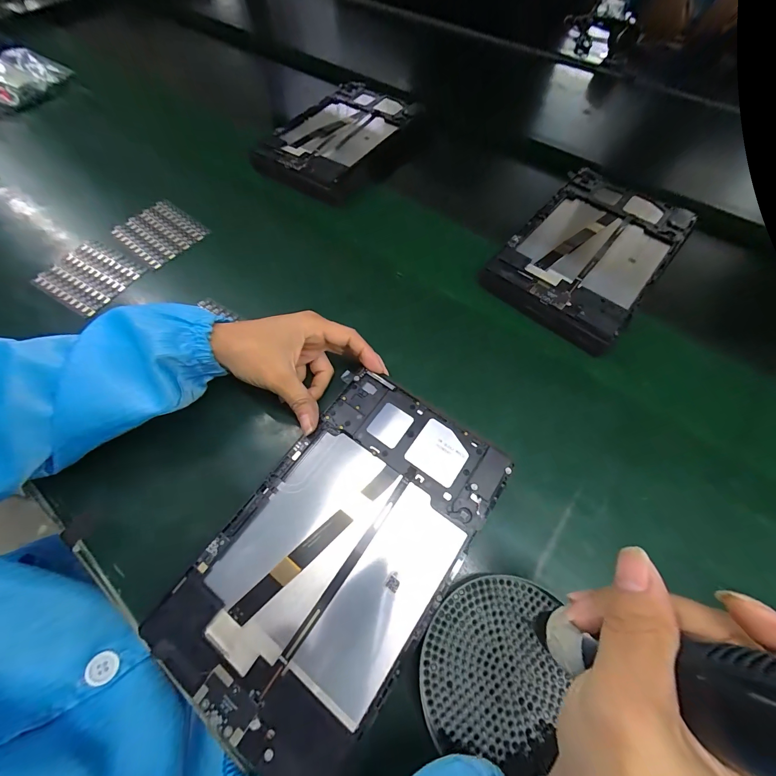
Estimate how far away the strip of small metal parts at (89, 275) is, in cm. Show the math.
Opposite edges: (33, 283), (145, 270)
Actual span ≈ 13.0 cm
Apparent span = √((145 - 33)² + (283 - 270)²) = 113 px
Focal length ≈ 330 px
Distance = focal length · actual span / apparent span = 330 · 13.0 / 113 = 38.0 cm
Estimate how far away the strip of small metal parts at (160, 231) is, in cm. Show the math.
Opposite edges: (111, 234), (209, 231)
Actual span ≈ 12.3 cm
Apparent span = √((209 - 111)² + (234 - 231)²) = 98 px
Distance = focal length · actual span / apparent span = 330 · 12.3 / 98 = 41.4 cm
